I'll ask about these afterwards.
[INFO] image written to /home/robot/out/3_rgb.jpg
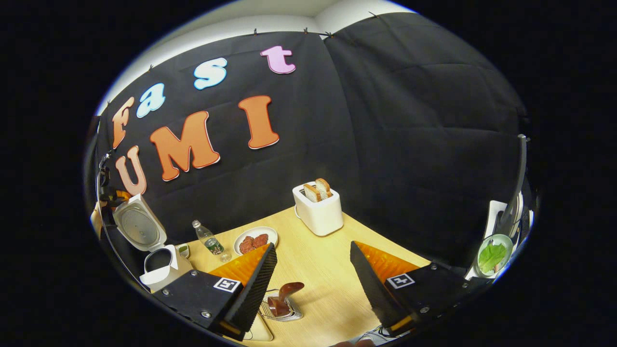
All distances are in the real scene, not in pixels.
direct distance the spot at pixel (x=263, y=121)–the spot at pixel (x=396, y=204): 88 cm
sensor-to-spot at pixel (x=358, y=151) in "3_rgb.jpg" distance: 91 cm
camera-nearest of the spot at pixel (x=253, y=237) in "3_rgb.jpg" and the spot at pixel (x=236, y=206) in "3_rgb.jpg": the spot at pixel (x=253, y=237) in "3_rgb.jpg"
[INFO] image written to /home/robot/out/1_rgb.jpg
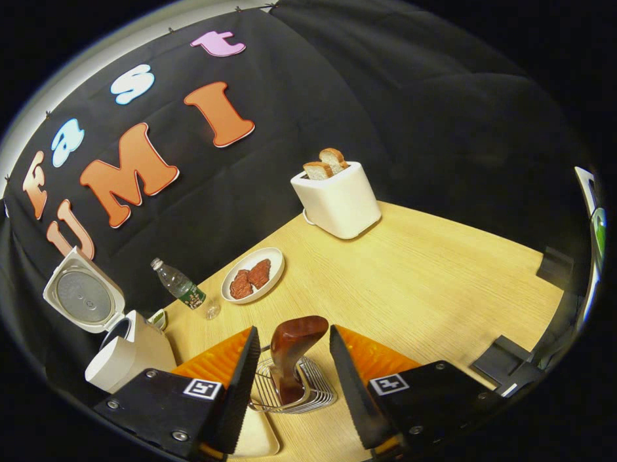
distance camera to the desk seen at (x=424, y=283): 27 cm
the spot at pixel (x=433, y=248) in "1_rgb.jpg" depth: 32 cm
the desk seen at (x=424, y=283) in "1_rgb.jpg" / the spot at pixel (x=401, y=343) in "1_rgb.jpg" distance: 11 cm
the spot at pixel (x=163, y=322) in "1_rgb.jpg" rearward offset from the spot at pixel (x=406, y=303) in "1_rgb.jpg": 26 cm
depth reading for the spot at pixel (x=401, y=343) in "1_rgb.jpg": 21 cm
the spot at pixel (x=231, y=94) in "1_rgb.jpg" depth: 57 cm
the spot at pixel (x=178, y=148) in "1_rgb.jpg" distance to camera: 57 cm
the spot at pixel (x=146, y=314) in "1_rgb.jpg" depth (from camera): 69 cm
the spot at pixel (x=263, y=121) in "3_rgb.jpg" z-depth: 72 cm
